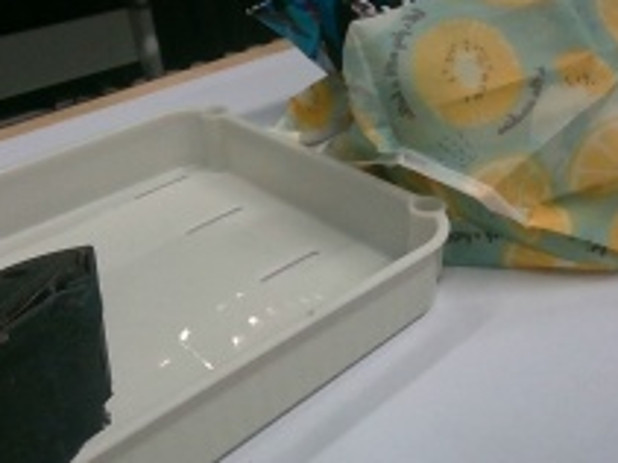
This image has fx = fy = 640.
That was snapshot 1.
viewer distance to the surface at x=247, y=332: 27.1 cm.
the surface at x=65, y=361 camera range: 8.1 cm.
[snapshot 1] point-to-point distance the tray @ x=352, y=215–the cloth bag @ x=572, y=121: 11.2 cm.
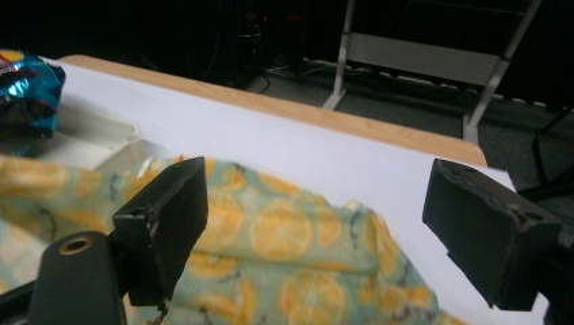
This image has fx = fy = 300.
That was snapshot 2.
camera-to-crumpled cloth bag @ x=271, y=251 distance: 22.8 cm.
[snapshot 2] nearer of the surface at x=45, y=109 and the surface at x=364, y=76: The surface at x=45, y=109.
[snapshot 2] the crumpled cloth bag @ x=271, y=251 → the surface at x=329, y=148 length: 18.4 cm.
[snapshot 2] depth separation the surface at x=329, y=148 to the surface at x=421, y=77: 156.4 cm.
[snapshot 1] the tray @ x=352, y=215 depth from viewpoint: 31.9 cm.
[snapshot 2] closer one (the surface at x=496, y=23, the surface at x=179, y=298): The surface at x=179, y=298.
